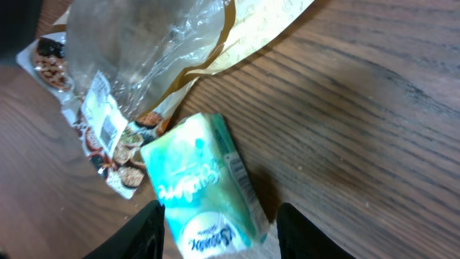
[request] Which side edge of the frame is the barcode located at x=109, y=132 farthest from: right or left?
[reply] right
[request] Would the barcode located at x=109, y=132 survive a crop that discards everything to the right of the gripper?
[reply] yes
